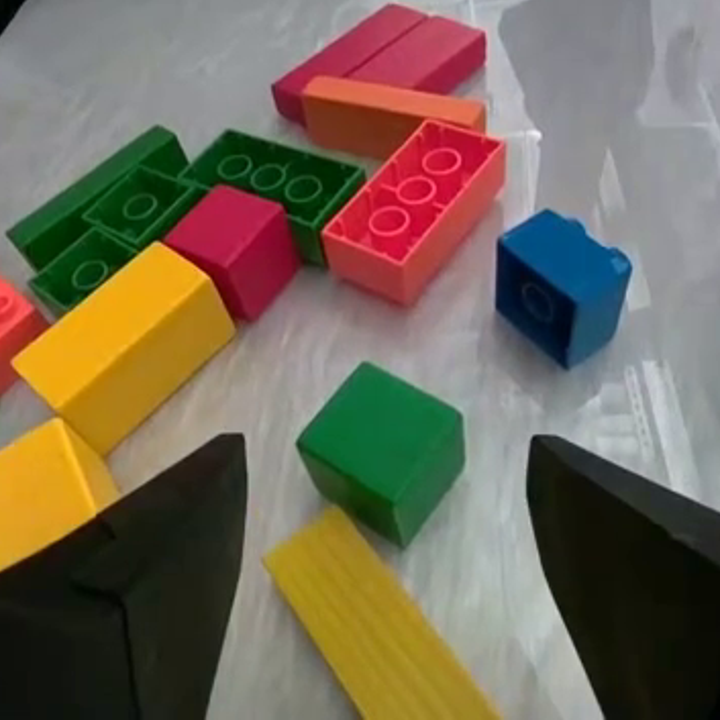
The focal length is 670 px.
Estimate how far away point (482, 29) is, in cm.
30.9
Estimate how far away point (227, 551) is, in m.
0.09
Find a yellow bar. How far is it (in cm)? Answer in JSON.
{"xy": [355, 596], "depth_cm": 15.7}
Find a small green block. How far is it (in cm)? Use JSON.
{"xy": [382, 453], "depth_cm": 15.9}
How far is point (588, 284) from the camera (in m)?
0.17
